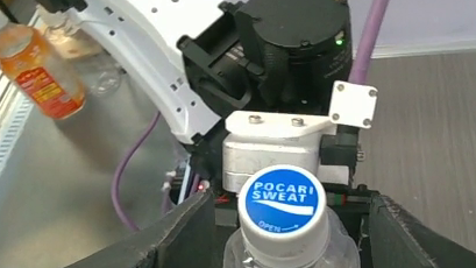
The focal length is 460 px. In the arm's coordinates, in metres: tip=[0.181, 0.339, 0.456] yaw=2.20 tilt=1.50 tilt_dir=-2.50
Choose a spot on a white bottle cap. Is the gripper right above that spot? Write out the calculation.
White bottle cap: pixel (282, 199)
Spot straight below the gripper: (289, 202)
Error right in the picture ≈ -0.002 m
Error up in the picture ≈ -0.001 m
Picture right, in the arm's axes = (cos(yaw), sin(yaw)) = (cos(2.20), sin(2.20)) = (-0.589, 0.808)
Picture up, in the arm's axes = (-sin(yaw), cos(yaw)) = (-0.808, -0.589)
Move = error right × picture right + error up × picture up = -0.002 × (-0.589, 0.808) + (-0.001) × (-0.808, -0.589) = (0.002, -0.001) m
Target = tip + move = (0.181, 0.339) + (0.002, -0.001) = (0.183, 0.338) m
Distance to move = √(0.002² + (-0.001)²) = 0.002 m
Lined up (within 0.02 m)? 0.002 < 0.02, so yes
